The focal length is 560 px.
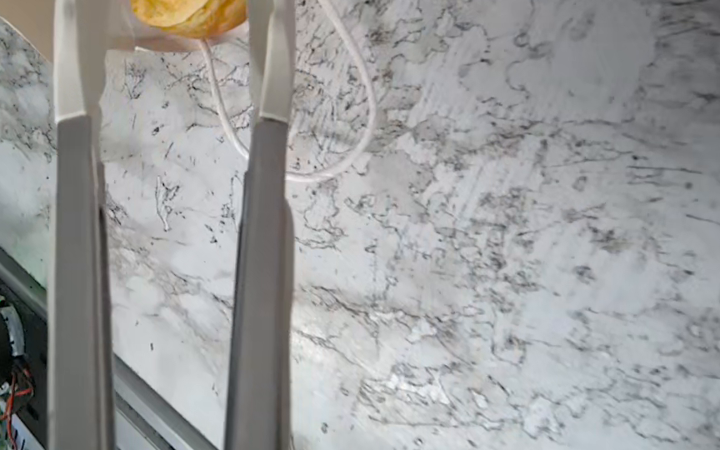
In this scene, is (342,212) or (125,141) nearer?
(342,212)

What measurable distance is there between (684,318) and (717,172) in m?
0.047

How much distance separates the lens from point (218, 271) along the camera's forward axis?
1.004 ft

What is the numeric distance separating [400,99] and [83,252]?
0.205 m

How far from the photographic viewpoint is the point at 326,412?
285 millimetres

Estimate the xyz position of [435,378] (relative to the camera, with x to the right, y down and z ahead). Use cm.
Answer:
(2.7, 6.0, 26.5)

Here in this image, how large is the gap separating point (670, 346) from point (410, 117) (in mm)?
117

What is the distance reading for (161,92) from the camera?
319 mm

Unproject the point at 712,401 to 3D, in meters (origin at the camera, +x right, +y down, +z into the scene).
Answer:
(0.106, 0.052, 0.234)

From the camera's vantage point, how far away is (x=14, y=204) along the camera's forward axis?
0.379 metres

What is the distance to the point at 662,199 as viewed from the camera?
0.236 metres

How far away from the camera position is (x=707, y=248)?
232mm

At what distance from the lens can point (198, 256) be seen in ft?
1.019

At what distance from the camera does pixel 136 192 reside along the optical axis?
329 mm

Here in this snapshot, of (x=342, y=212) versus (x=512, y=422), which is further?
(x=342, y=212)

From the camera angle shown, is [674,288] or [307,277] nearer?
[674,288]
